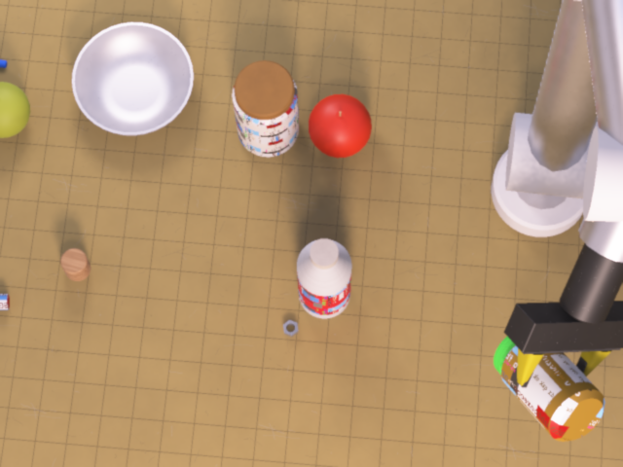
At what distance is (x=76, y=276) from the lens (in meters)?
1.888

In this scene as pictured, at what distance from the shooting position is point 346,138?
1.892 metres

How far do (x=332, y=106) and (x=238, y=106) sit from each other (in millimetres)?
117

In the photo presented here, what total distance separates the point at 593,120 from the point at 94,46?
616mm

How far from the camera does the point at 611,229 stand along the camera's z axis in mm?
1487

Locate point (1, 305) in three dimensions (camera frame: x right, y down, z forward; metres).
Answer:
(-0.351, 0.081, 1.883)

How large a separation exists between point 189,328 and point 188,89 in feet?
0.927

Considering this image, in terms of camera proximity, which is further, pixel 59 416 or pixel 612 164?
pixel 59 416

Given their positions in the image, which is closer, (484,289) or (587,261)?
(587,261)

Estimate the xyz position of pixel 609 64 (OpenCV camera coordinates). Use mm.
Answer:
(261, -148, 1454)

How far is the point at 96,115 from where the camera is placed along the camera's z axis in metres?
1.949

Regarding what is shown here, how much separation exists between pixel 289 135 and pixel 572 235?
0.346 m

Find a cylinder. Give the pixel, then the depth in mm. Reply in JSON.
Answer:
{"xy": [75, 265], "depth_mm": 1878}

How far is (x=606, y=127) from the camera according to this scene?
147.1 cm

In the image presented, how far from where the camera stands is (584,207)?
1.513 m

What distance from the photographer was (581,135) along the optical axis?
1.711m

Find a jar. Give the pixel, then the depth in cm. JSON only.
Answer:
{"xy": [266, 108], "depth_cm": 182.7}

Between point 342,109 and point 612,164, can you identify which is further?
point 342,109

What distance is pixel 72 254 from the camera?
188.2 cm
